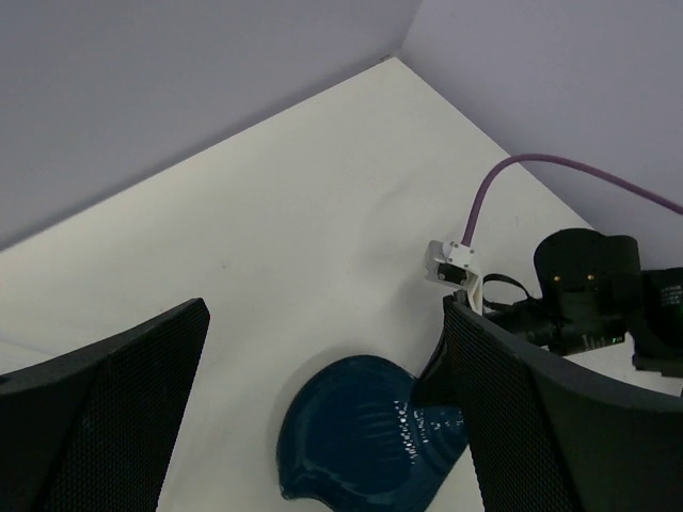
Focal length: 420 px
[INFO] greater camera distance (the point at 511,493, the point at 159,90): the point at 159,90
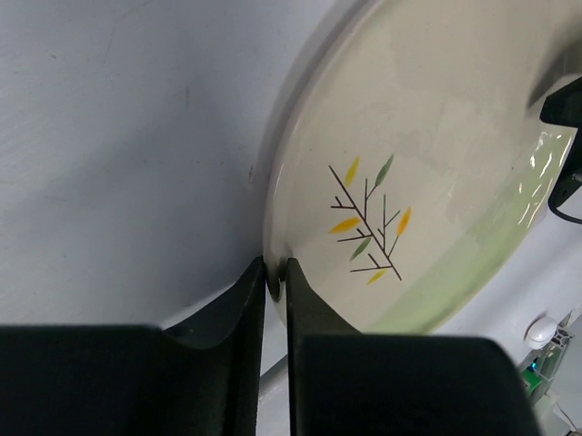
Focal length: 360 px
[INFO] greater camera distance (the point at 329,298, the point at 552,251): the point at 552,251
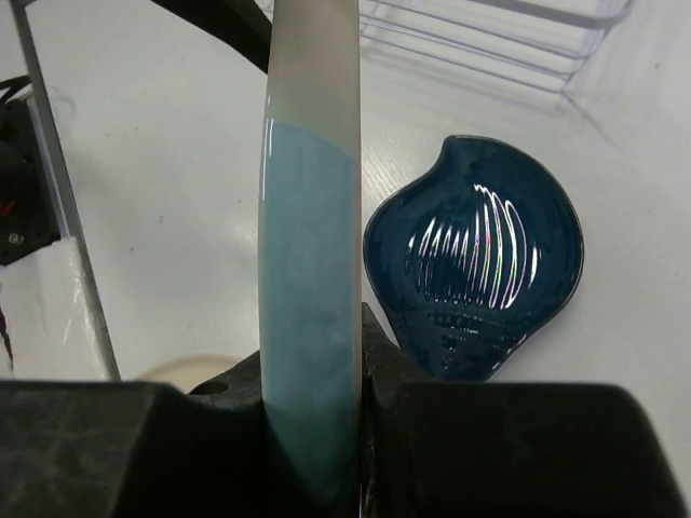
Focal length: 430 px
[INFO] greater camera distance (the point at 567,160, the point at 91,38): the point at 91,38
